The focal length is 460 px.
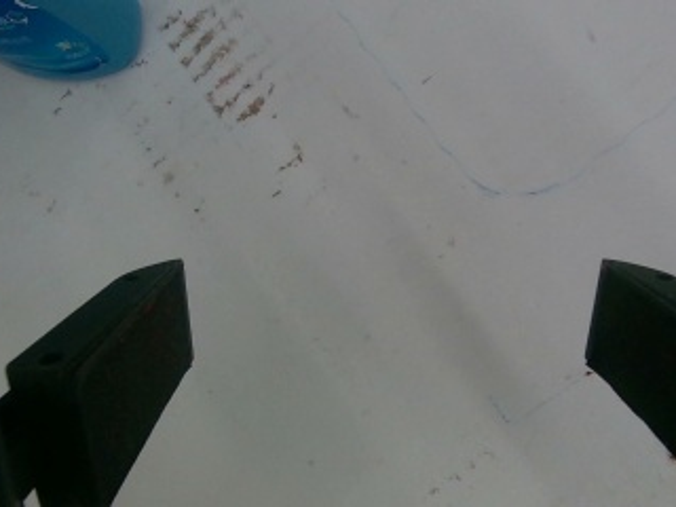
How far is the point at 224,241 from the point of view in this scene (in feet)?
0.740

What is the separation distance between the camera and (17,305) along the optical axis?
24.5 centimetres

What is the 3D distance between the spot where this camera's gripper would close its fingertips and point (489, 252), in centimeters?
10.8

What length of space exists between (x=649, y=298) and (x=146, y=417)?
89mm

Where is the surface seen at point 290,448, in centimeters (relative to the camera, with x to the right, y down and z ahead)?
(-2.2, 9.1, 21.4)

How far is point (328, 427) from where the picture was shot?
0.212 meters

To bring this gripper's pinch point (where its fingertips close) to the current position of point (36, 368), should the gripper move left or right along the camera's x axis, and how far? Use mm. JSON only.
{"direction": "left", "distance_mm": 50}

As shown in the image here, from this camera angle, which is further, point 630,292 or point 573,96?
point 573,96

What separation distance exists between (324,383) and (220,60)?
167 mm

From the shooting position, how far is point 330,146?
0.718 ft

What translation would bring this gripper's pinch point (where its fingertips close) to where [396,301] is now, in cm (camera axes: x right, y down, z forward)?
(1.5, 1.5, 9.8)

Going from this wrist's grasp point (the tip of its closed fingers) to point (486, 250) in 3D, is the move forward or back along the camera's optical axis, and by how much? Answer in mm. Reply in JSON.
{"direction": "forward", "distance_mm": 92}

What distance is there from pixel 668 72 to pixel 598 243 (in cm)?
8.1

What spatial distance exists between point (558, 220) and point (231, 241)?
0.497 ft

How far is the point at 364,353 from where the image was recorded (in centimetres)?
21.1

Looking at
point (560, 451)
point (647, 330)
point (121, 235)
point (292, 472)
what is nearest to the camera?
point (647, 330)

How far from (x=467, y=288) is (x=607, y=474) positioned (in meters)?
0.096

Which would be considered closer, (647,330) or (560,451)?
(647,330)

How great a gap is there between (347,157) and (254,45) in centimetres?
7.5

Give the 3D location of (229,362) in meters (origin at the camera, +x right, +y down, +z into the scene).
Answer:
(-0.052, 0.052, 0.222)

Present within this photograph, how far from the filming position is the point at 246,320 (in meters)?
0.222

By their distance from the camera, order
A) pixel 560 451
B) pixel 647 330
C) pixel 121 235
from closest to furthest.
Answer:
pixel 647 330
pixel 560 451
pixel 121 235

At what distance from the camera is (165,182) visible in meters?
0.233

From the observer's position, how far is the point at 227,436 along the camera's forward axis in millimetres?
220

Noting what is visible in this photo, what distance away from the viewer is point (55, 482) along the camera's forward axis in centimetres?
6.3

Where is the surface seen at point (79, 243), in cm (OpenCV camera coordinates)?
(-13.4, -0.5, 24.0)

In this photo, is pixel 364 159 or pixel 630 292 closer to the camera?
pixel 630 292
